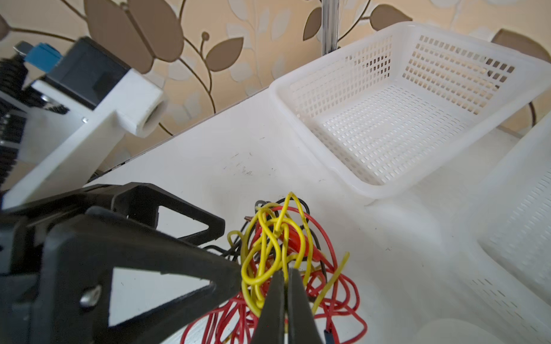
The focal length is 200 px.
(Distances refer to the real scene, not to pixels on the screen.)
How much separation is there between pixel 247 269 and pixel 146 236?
6.0 centimetres

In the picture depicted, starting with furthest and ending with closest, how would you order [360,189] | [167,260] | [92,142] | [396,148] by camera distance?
[396,148] → [360,189] → [92,142] → [167,260]

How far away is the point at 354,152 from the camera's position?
1.169 feet

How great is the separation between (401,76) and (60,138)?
0.546 meters

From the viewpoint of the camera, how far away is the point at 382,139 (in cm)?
36.0

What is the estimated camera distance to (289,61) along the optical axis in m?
0.603

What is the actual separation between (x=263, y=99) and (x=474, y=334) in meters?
0.507

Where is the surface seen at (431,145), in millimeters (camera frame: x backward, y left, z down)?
(-336, -273, -44)

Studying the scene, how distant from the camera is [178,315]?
0.101 meters

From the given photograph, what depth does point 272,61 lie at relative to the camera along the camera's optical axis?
575 mm

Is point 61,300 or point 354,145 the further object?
point 354,145

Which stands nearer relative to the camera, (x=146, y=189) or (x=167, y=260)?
(x=167, y=260)

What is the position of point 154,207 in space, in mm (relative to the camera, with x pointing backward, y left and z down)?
(-180, 104, 28)

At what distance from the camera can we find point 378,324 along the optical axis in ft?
0.735

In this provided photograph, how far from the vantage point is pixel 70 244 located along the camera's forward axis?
0.240ft

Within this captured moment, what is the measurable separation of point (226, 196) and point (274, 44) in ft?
1.393

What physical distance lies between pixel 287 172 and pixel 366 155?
0.467 ft

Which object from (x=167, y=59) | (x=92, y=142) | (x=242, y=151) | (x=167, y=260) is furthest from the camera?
(x=167, y=59)

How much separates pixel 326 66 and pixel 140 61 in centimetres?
38.0

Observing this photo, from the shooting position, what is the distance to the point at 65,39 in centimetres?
35.5

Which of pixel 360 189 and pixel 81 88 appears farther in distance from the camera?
pixel 360 189

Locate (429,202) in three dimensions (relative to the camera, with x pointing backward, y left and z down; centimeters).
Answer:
(-28.7, -22.9, 4.2)

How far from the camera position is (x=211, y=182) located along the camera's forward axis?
38.4 cm
